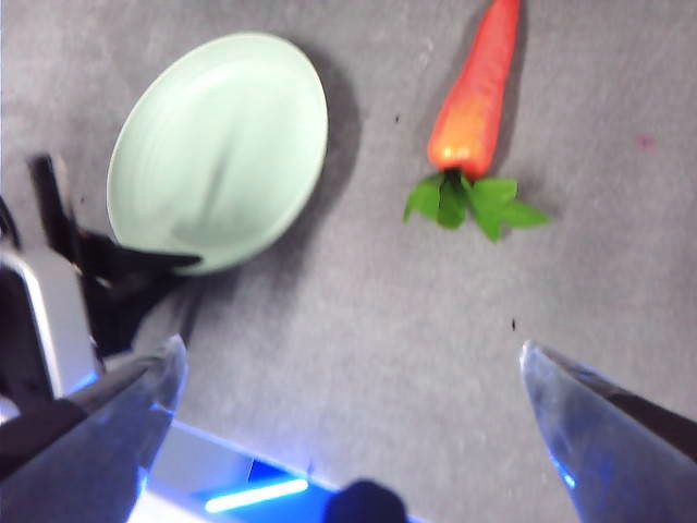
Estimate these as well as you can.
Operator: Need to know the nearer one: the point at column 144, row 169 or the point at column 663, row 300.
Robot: point at column 663, row 300
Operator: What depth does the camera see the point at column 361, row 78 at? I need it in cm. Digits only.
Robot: 37.6
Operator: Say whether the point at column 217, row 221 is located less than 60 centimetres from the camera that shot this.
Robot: yes
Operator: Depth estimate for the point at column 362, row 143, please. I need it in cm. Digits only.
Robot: 36.5
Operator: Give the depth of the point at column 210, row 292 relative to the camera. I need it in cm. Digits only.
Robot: 38.5
